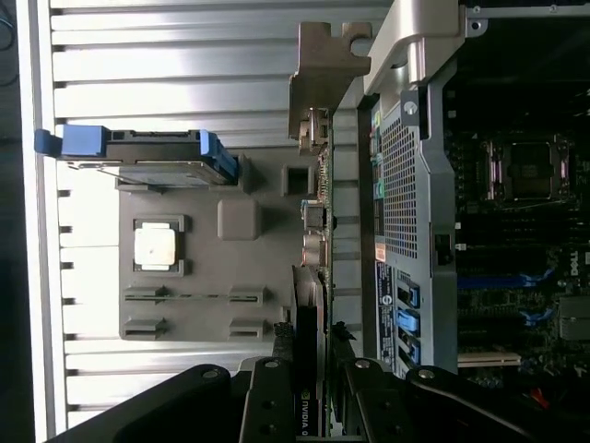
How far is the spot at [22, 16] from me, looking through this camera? 40.0 centimeters.
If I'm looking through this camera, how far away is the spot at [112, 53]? The spot at [112, 53] sits about 40.1 centimeters away.
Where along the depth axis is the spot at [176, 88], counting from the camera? Approximately 40.1 centimeters.
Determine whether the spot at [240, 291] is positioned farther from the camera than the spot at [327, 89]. yes
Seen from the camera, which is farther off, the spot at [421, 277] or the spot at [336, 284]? The more distant is the spot at [336, 284].
